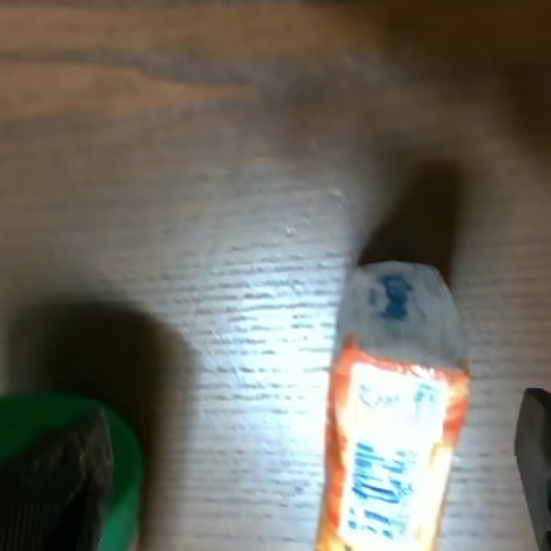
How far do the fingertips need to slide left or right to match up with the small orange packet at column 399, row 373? Right 1.9 cm
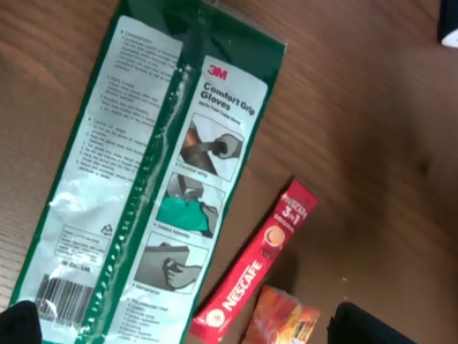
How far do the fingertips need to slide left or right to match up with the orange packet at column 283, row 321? Right 7.7 cm
